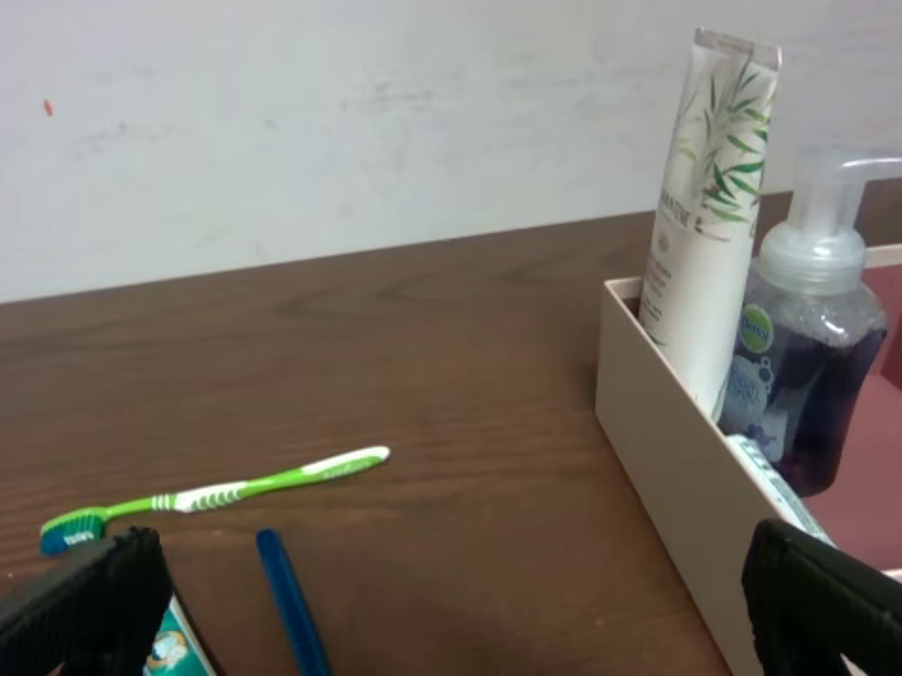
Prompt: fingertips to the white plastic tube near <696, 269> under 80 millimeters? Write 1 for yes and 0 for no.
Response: 0

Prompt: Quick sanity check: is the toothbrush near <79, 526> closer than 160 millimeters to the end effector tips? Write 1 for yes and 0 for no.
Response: 0

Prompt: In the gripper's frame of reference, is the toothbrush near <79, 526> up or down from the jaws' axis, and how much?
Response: down: 154 millimeters

